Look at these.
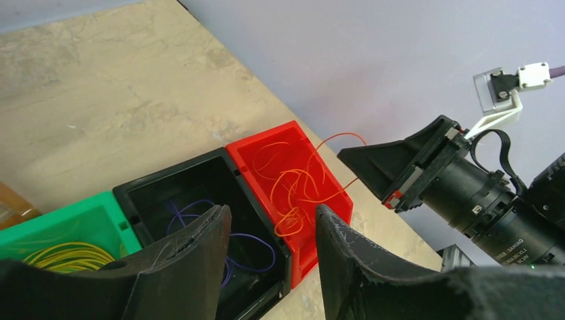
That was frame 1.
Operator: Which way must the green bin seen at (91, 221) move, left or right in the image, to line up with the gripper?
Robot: Right
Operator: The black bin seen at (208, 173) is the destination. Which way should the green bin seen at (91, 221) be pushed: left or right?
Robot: Right
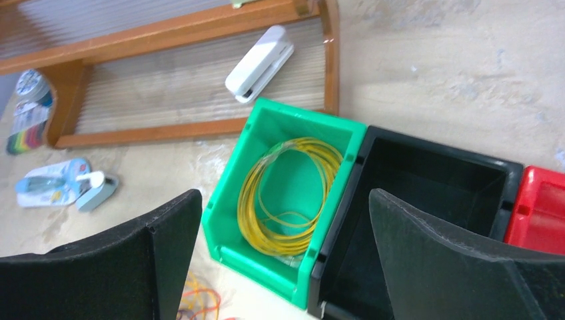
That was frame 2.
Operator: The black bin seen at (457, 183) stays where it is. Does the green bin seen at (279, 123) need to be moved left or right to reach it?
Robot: Right
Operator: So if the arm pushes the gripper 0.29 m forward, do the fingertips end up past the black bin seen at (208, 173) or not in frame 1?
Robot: Yes
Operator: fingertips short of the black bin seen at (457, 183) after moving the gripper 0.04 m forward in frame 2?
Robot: Yes
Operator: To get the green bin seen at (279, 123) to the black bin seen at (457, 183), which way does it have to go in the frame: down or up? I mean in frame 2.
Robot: Down
